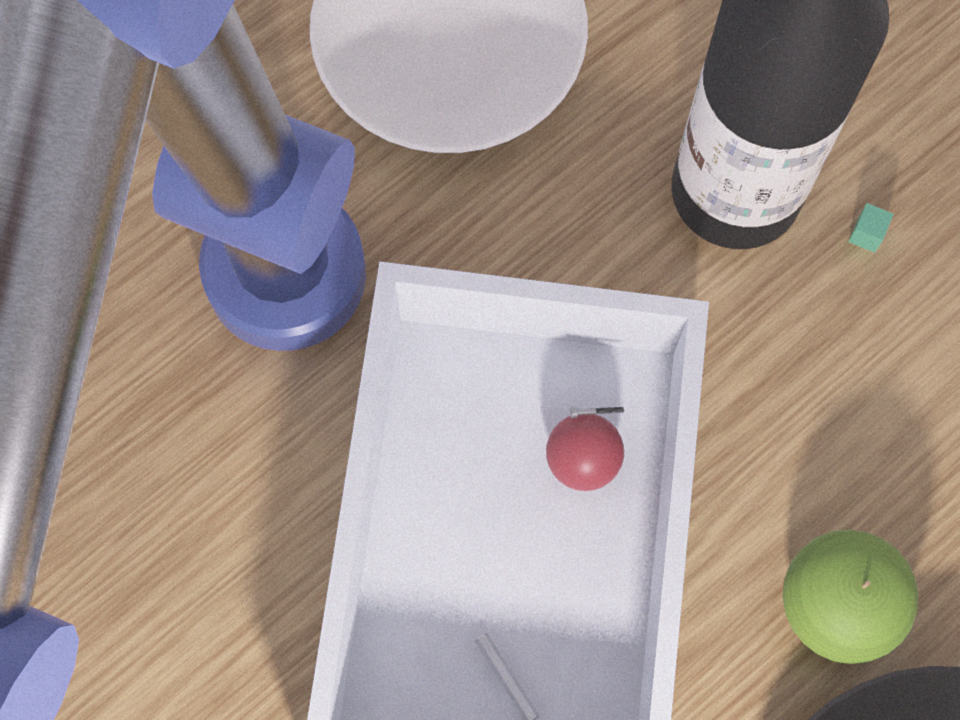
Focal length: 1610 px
Can you tell how far the block near (x=871, y=227) is from the camera? Report lengths in cm. Return JSON. -> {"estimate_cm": 103.8}
Can you tell how far the ball near (x=585, y=452) is from the camera? Report lengths in cm. Return JSON. -> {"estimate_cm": 96.5}
Can you tell how far the bowl near (x=448, y=66) is from the camera? Report lengths in cm. Return JSON. -> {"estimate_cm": 109.2}
Can you tell how far point (x=330, y=282) is from the camera? Report lengths in cm. Return JSON. -> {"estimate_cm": 101.2}
Can you tell how far the bolt near (x=594, y=411) is from the camera? Report lengths in cm. Return JSON. -> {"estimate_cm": 97.7}
Can you tell how far point (x=267, y=305) is from the camera? Report lengths in cm. Return JSON. -> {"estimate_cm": 100.8}
Which of these two is further from the camera: point (x=204, y=110), point (x=505, y=53)? Return JSON. -> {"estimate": "point (x=505, y=53)"}
